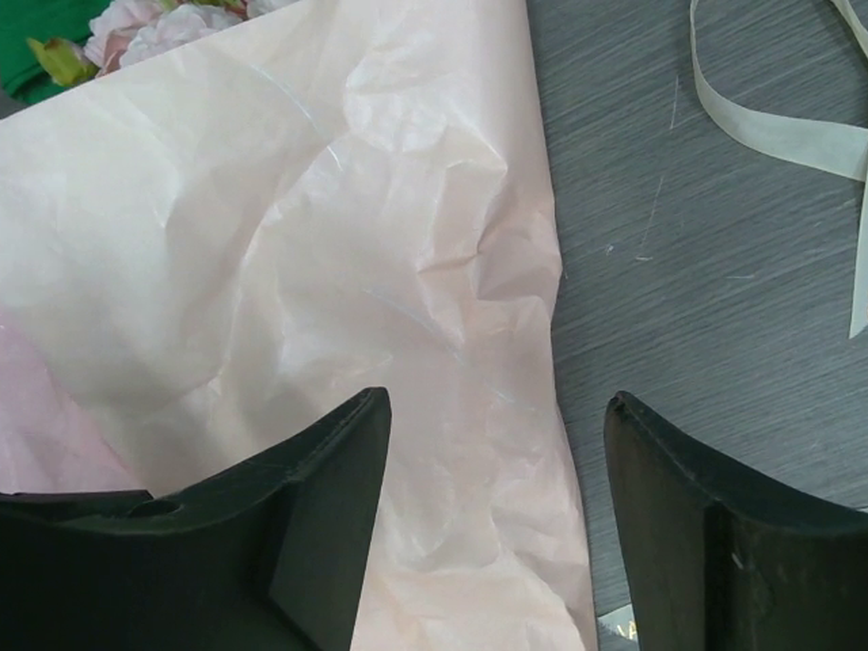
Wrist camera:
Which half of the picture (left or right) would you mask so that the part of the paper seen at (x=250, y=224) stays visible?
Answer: Right.
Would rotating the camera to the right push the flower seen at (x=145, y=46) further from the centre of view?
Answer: Yes.
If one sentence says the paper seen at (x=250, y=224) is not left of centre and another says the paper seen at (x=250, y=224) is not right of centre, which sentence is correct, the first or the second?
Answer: The second.
